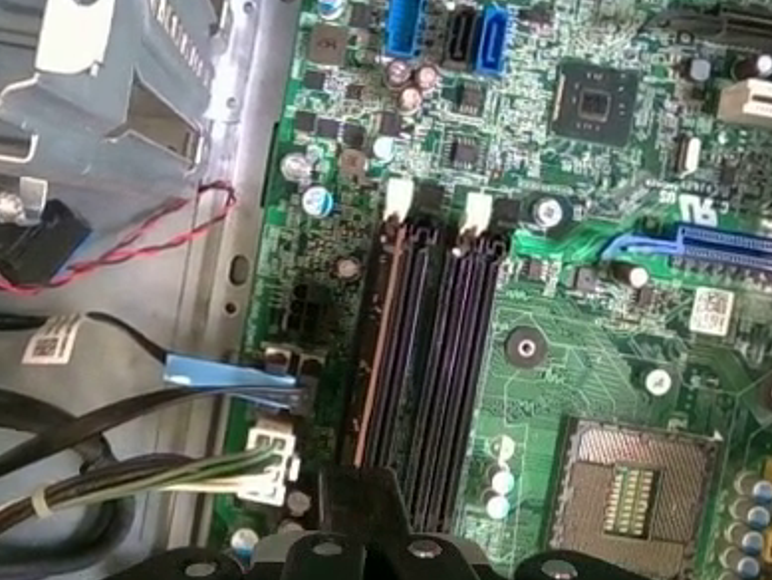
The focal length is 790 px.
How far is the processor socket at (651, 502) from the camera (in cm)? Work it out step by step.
Actual size ≈ 4.3 cm
Endpoints: (559, 484), (703, 513)
Apparent size = √((703 - 559)² + (513 - 484)²) = 147 px
Distance from the camera = focal length × actual size / apparent size = 790 × 4.3 / 147 = 23.1 cm
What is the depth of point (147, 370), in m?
0.236
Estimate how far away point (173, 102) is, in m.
0.161
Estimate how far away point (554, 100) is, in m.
0.221
